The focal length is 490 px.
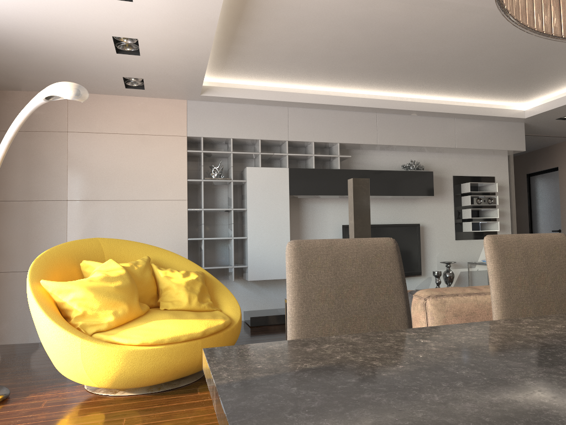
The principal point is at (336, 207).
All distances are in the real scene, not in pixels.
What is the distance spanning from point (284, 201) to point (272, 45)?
1.88m

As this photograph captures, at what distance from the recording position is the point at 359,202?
2.52 m

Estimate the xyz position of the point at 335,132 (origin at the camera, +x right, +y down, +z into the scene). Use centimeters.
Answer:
(-1, -91, 589)

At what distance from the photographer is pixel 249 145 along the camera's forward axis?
19.3 ft

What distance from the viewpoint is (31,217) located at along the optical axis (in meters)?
4.82

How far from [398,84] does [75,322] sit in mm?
4080

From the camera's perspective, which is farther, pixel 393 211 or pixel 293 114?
pixel 393 211

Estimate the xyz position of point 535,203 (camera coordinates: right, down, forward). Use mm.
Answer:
(3818, -82, 9335)

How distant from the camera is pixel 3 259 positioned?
4.75m

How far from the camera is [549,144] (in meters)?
8.65

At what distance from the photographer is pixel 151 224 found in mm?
5135

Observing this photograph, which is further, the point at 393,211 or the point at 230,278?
the point at 393,211

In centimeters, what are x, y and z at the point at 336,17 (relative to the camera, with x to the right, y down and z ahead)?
(0, -150, 383)

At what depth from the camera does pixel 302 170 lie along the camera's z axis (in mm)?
5724

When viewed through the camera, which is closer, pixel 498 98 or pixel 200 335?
pixel 200 335

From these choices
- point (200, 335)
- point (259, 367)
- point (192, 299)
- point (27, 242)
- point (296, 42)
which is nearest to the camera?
point (259, 367)

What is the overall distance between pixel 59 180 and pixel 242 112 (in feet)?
6.56

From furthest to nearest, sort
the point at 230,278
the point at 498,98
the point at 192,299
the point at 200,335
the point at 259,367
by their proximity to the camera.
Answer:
the point at 498,98 → the point at 230,278 → the point at 192,299 → the point at 200,335 → the point at 259,367

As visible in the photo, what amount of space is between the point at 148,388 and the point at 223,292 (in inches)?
40.9

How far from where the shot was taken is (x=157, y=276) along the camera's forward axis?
3.74m

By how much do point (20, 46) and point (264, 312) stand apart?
348 centimetres

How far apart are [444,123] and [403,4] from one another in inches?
116

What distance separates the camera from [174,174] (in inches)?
207
